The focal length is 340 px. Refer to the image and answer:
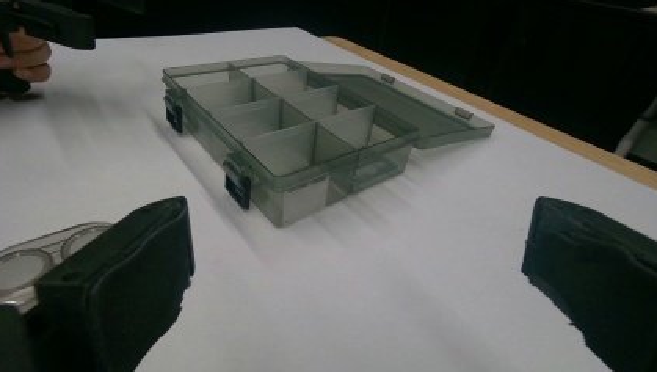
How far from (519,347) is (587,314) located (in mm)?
125

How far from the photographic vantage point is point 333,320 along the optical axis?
17.4cm

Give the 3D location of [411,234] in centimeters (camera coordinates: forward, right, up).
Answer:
(23.1, 5.7, -3.3)

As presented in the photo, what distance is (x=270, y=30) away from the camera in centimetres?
60.7

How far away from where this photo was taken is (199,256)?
19.7cm

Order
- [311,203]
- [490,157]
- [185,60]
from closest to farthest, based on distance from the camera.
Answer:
[311,203] → [490,157] → [185,60]

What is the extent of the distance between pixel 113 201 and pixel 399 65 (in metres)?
0.51

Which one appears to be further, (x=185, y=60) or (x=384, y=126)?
(x=185, y=60)

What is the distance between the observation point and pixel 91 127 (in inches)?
11.48

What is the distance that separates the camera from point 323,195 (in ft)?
0.75

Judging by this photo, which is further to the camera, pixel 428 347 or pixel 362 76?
pixel 362 76

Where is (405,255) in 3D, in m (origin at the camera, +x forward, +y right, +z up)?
(0.216, 0.049, -0.044)

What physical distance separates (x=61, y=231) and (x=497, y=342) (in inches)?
9.42

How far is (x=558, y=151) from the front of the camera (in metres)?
0.36

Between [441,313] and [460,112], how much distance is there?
261mm

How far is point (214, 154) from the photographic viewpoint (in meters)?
0.27

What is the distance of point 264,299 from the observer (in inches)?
7.06

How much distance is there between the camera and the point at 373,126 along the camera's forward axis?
29.9 centimetres

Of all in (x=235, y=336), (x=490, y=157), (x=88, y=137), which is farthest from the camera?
(x=490, y=157)

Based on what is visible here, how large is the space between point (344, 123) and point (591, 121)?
115.2cm

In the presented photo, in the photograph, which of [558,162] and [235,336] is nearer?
[235,336]

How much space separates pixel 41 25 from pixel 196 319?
0.22 m

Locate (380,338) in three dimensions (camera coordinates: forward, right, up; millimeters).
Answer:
(168, 26, -76)
